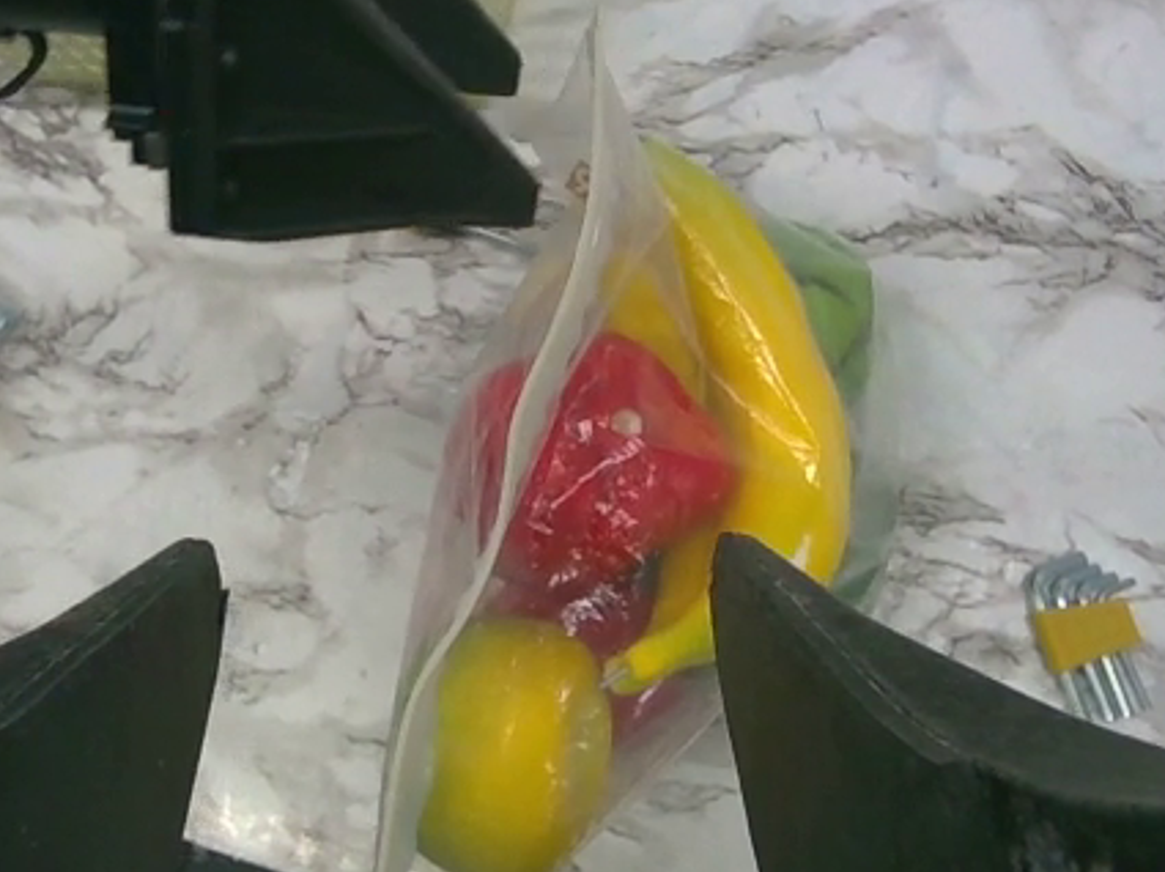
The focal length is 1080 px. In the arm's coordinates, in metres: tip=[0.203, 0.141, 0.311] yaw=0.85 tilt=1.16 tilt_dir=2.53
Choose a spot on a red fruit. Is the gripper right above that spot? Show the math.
Red fruit: at (593, 486)
Spot straight below the gripper: (632, 646)
Offset right in the image ≈ -0.008 m
Offset up in the image ≈ 0.044 m
Image right, in the arm's axes = (cos(yaw), sin(yaw)) = (cos(0.85), sin(0.85)) = (0.660, 0.751)
Image up, in the arm's axes = (-sin(yaw), cos(yaw)) = (-0.751, 0.660)
Move = offset right × image right + offset up × image up = -0.008 × (0.660, 0.751) + 0.044 × (-0.751, 0.660) = (-0.038, 0.023) m
Goal = tip + move = (0.203, 0.141) + (-0.038, 0.023) = (0.165, 0.164) m
Distance to move = √((-0.038)² + 0.023²) = 0.044 m
Lined up (within 0.02 m)? 0.044 ≥ 0.02, so no
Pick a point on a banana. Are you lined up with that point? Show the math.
Banana: at (760, 404)
Spot straight below the gripper: (632, 646)
Offset right in the image ≈ 0.040 m
Offset up in the image ≈ 0.068 m
Image right, in the arm's axes = (cos(yaw), sin(yaw)) = (cos(0.85), sin(0.85)) = (0.660, 0.751)
Image up, in the arm's axes = (-sin(yaw), cos(yaw)) = (-0.751, 0.660)
Move = offset right × image right + offset up × image up = 0.040 × (0.660, 0.751) + 0.068 × (-0.751, 0.660) = (-0.025, 0.075) m
Goal = tip + move = (0.203, 0.141) + (-0.025, 0.075) = (0.178, 0.216) m
Distance to move = √((-0.025)² + 0.075²) = 0.079 m
Lined up (within 0.02 m)? 0.079 ≥ 0.02, so no
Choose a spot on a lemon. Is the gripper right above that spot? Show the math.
Lemon: at (508, 752)
Spot straight below the gripper: (632, 646)
Offset right in the image ≈ -0.032 m
Offset up in the image ≈ -0.028 m
Image right, in the arm's axes = (cos(yaw), sin(yaw)) = (cos(0.85), sin(0.85)) = (0.660, 0.751)
Image up, in the arm's axes = (-sin(yaw), cos(yaw)) = (-0.751, 0.660)
Move = offset right × image right + offset up × image up = -0.032 × (0.660, 0.751) + (-0.028) × (-0.751, 0.660) = (0.000, -0.043) m
Goal = tip + move = (0.203, 0.141) + (0.000, -0.043) = (0.203, 0.098) m
Distance to move = √(0.000² + (-0.043)²) = 0.043 m
Lined up (within 0.02 m)? 0.043 ≥ 0.02, so no
